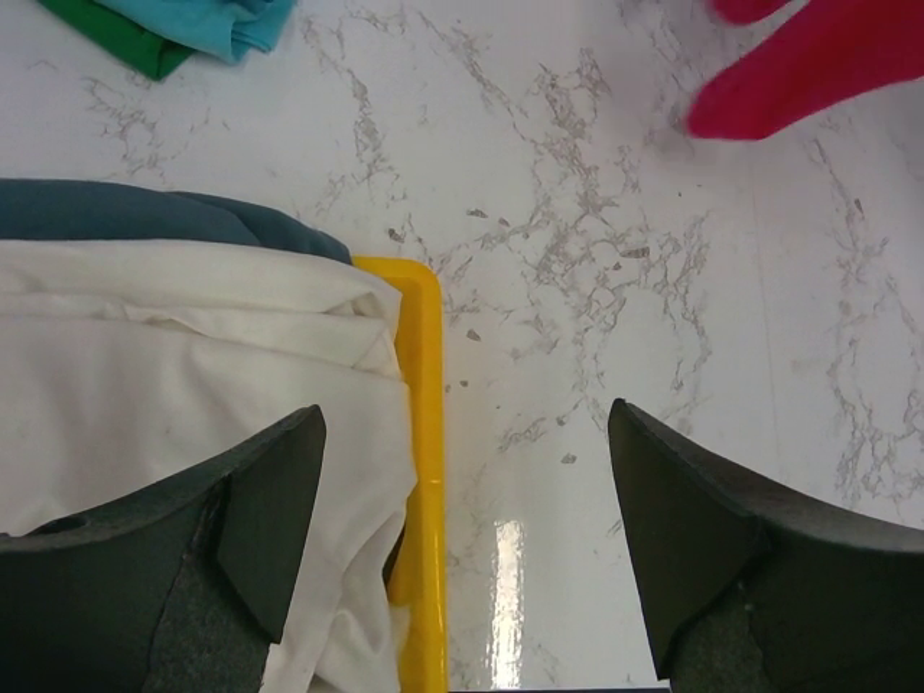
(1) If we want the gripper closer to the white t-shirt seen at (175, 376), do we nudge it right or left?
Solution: left
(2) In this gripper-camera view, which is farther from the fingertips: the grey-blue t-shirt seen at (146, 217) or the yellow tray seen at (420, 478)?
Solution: grey-blue t-shirt
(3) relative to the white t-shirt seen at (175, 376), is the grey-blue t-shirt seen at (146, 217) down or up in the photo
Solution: up
